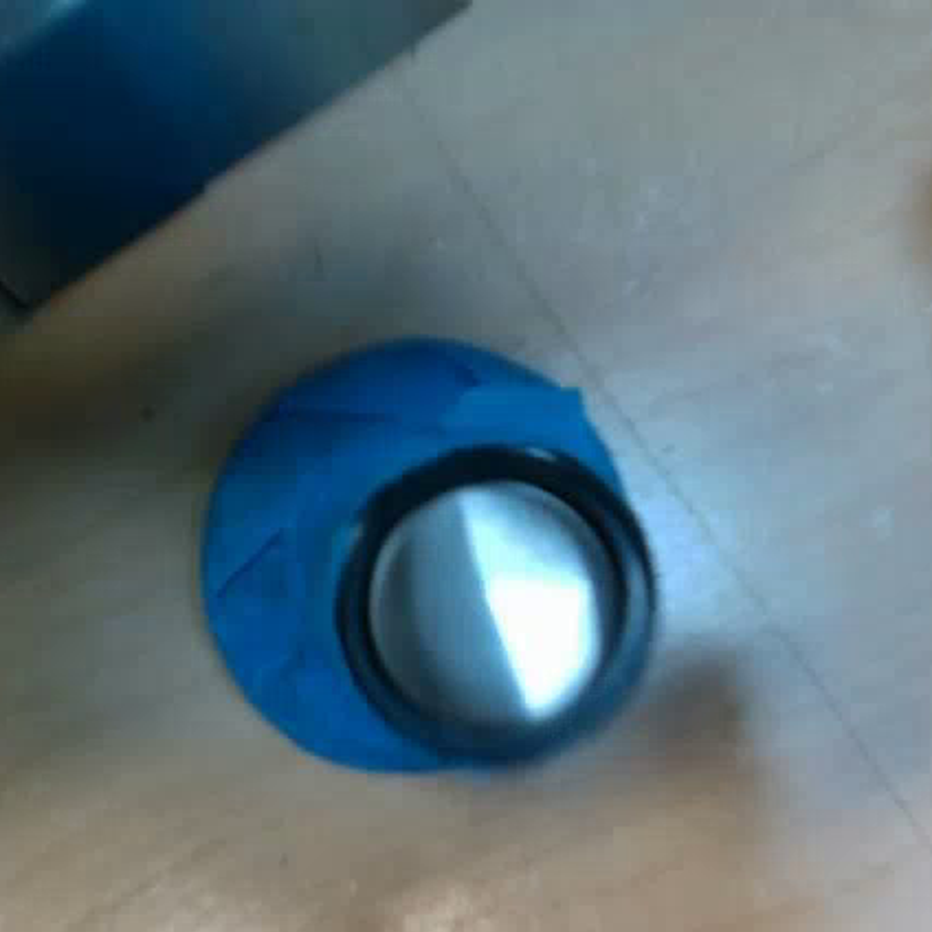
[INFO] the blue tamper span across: 50 mm
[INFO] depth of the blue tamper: 148 mm
